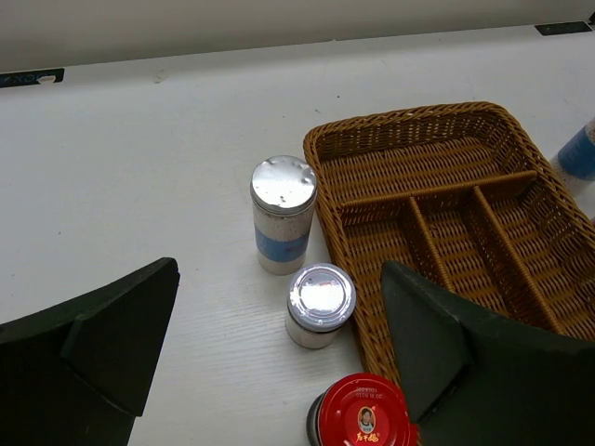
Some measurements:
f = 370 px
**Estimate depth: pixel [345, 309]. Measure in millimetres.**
319 millimetres

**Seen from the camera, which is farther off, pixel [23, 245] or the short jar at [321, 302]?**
Pixel [23, 245]

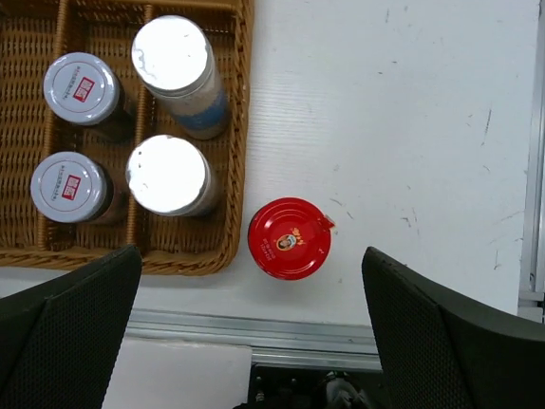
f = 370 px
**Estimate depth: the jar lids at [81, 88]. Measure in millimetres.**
319 millimetres

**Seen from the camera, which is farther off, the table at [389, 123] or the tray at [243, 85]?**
The table

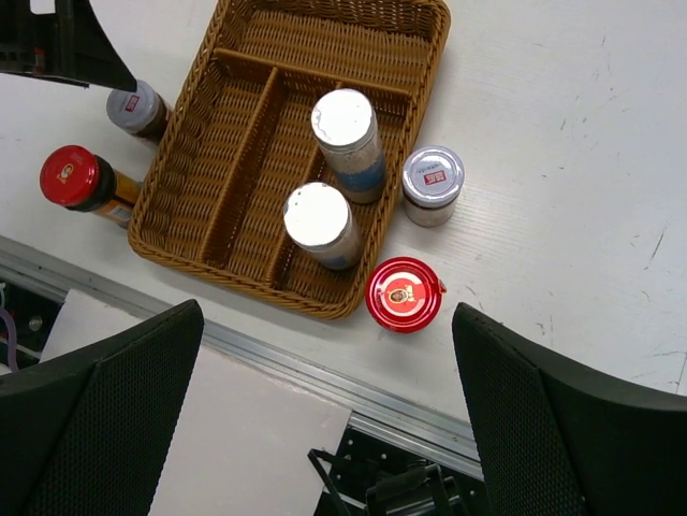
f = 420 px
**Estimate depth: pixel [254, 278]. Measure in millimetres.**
520 millimetres

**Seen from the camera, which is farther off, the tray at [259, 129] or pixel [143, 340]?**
The tray at [259, 129]

